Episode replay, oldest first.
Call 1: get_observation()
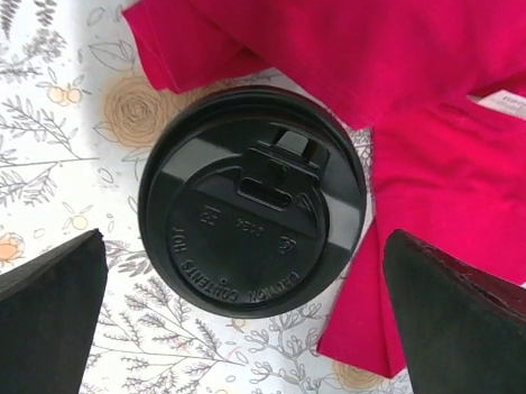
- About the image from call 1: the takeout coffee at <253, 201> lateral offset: 0.1in to the right
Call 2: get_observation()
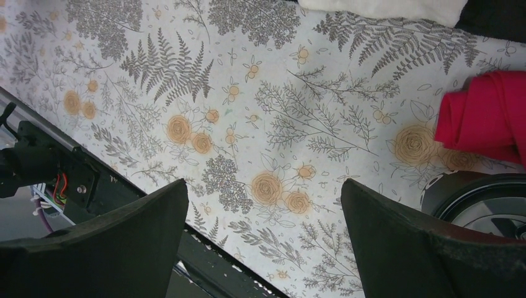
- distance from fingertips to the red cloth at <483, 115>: 8.0in
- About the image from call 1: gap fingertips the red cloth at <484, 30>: 5.5in
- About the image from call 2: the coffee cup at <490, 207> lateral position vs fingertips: 5.2in to the right
